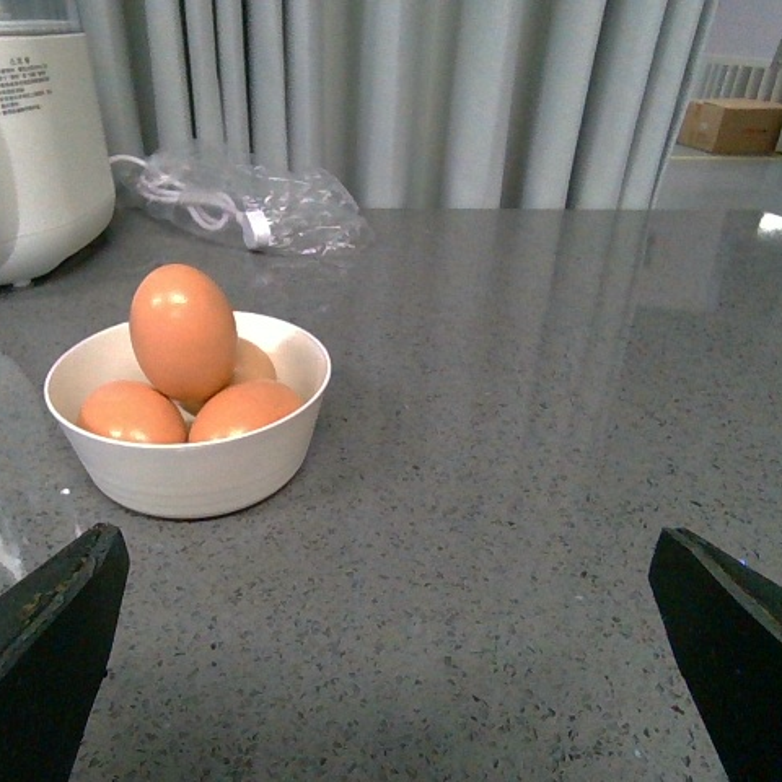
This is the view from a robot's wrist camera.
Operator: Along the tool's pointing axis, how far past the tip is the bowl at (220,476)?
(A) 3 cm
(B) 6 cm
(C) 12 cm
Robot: (C) 12 cm
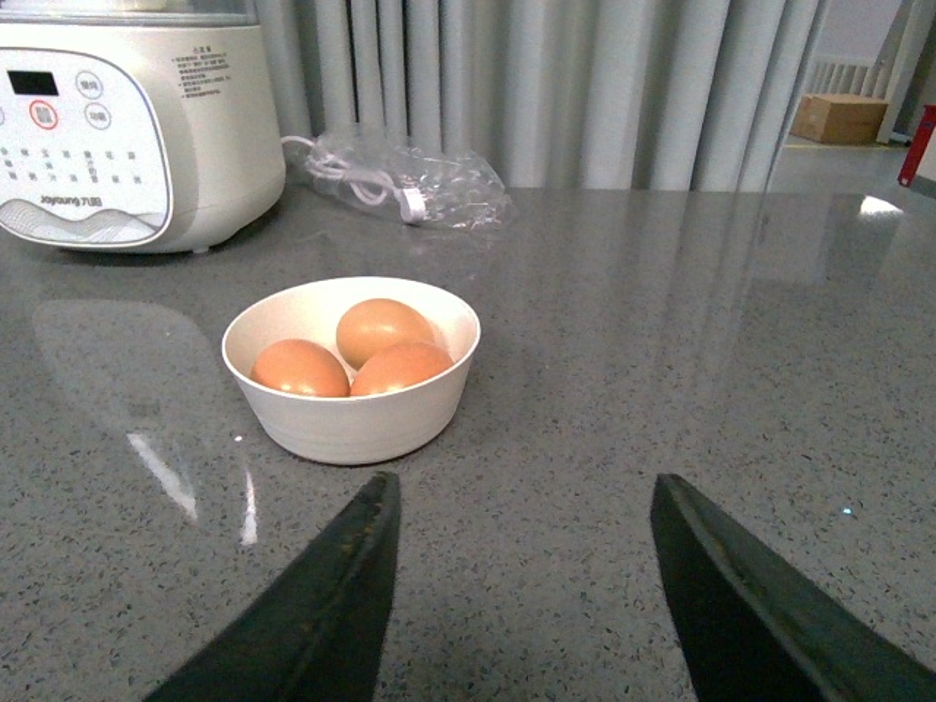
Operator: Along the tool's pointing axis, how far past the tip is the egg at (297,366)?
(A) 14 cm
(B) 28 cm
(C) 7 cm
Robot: (A) 14 cm
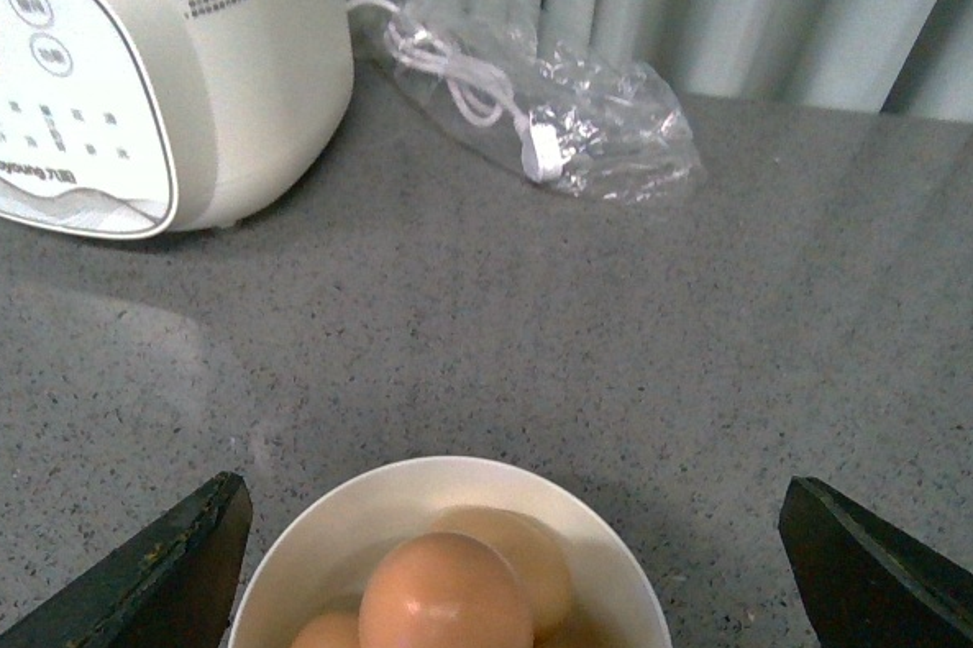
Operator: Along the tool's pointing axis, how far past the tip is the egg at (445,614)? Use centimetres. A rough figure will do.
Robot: 2 cm.
